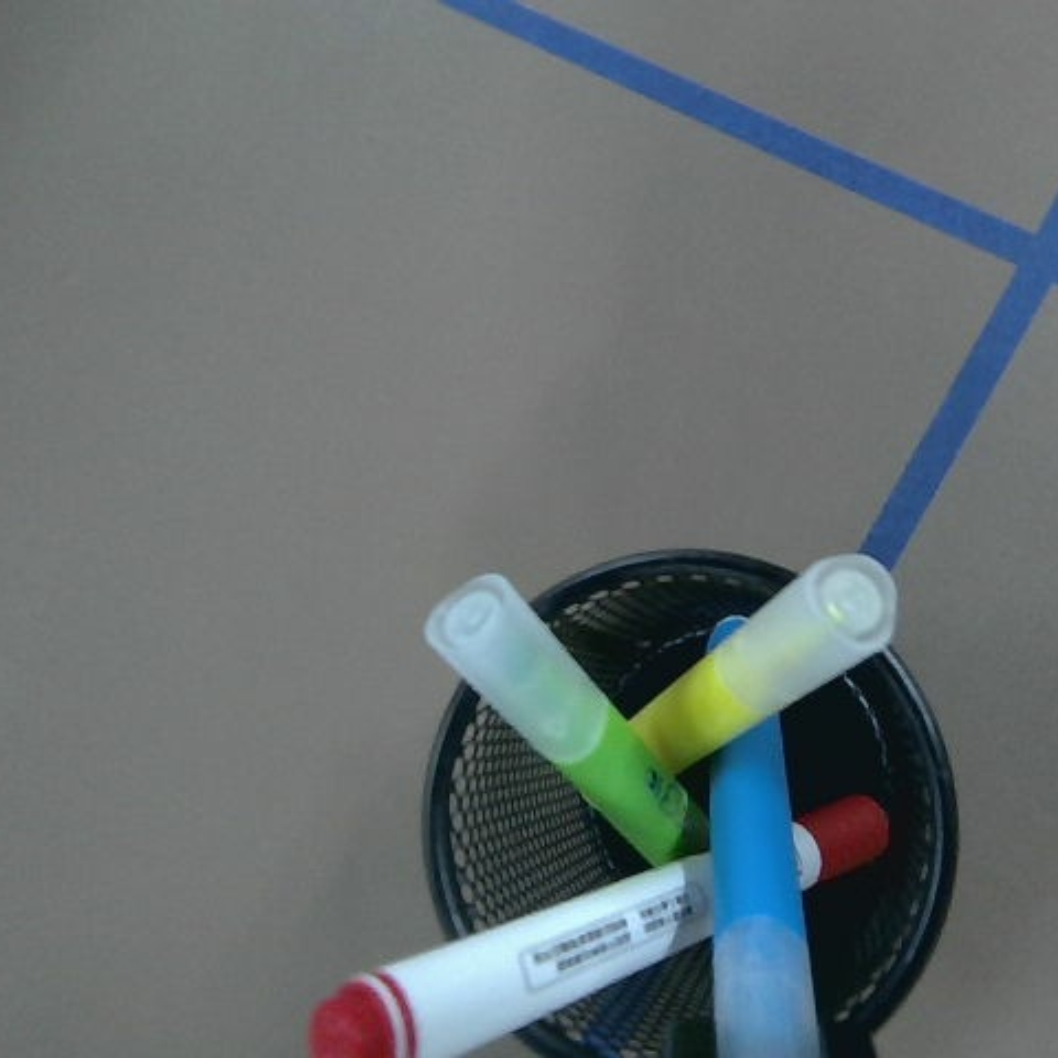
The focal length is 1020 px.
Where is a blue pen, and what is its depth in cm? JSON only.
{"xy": [763, 1001], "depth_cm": 14.7}
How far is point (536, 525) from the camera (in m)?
0.280
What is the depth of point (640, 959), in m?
0.166
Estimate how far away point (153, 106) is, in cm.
32.4
